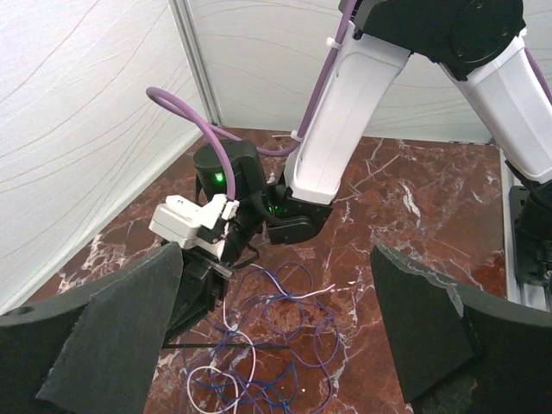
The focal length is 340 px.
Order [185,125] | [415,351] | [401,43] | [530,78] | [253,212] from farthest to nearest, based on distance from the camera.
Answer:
[185,125] > [253,212] > [530,78] > [401,43] > [415,351]

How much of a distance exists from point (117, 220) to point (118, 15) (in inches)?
16.17

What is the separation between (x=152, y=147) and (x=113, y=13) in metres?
0.283

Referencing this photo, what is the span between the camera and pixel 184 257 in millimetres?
326

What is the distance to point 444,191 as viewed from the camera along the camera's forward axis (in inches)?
23.18

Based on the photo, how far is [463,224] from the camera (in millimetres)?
527

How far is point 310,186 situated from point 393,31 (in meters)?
0.175

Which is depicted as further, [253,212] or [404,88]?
[404,88]

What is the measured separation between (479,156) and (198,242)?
23.19 inches

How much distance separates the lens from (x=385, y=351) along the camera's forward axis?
40.4cm

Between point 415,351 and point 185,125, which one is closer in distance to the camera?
point 415,351

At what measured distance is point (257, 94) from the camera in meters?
0.888

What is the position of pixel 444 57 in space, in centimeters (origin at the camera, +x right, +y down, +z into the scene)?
(13.4, -12.1, 26.8)

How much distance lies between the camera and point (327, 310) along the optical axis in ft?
1.506

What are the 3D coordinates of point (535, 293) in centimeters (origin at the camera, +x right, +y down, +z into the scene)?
(32.7, 10.8, 42.2)

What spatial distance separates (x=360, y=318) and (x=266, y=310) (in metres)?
0.129

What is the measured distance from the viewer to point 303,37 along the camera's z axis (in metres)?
0.744

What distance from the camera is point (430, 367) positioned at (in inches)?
3.64

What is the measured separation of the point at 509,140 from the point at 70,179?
69.1 centimetres

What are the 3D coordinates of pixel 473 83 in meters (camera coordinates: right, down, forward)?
(0.172, -0.109, 0.292)

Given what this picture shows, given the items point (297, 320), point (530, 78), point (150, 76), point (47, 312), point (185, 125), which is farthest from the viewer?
point (185, 125)

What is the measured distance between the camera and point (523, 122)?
31.6cm

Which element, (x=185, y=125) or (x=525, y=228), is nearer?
(x=525, y=228)
